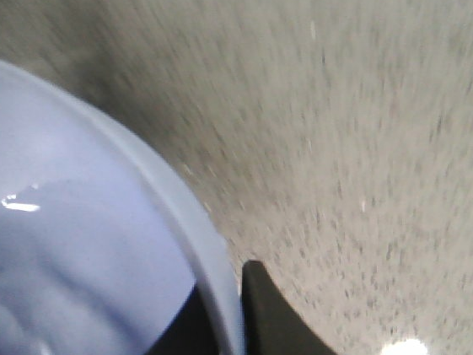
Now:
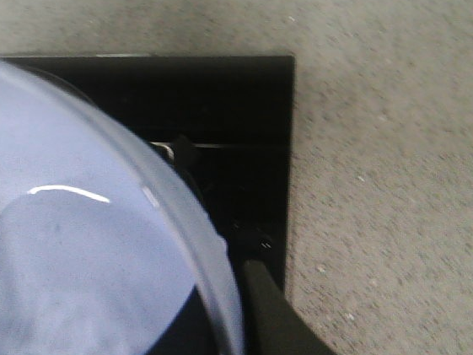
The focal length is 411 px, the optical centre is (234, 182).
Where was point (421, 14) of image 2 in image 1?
out of view
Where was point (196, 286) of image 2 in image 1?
on the gripper
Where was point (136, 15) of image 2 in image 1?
out of view
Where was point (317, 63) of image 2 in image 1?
out of view
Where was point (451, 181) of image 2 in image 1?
out of view
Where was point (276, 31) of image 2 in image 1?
out of view
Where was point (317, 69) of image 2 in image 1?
out of view
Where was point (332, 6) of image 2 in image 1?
out of view
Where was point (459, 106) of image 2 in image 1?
out of view
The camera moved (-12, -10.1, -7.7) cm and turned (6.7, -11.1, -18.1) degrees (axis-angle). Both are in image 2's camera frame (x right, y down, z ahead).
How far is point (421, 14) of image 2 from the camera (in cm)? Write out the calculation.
Same point in image 1: out of view, so can't triangulate
Depth by eye ≈ 35.3 cm
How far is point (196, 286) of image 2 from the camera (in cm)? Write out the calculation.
Same point in image 1: it moves with the camera, so can't triangulate
Depth by eye ≈ 9.8 cm
